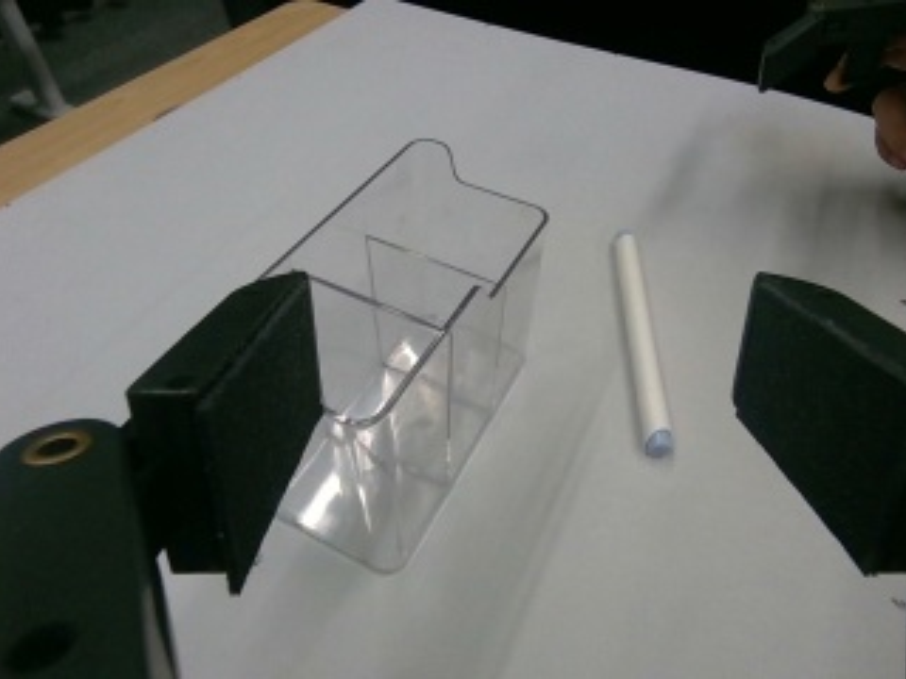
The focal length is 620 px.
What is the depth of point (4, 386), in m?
0.285
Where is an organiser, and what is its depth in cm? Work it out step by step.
Pixel: (420, 258)
Endpoints: (281, 515), (472, 185)
Span in pixels = √((472 - 281)² + (515 - 185)²) = 381 px
Real span ≈ 15.1 cm
Depth = focal length · real span / span in pixels = 620 · 15.1 / 381 = 24.6 cm
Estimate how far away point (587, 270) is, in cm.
35.5
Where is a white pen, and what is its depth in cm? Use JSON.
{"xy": [632, 287], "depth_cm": 33.0}
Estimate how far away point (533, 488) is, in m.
0.261
